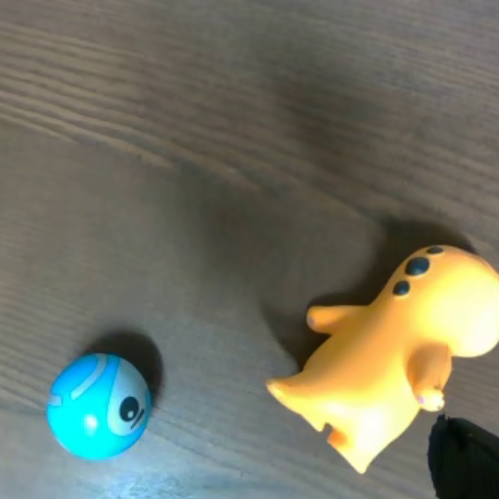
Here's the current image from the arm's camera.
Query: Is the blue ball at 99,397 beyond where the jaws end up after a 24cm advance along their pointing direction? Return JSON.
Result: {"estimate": false}
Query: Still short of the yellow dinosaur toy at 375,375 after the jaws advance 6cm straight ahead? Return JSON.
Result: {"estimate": true}
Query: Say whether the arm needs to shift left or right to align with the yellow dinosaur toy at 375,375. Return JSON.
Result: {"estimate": "right"}
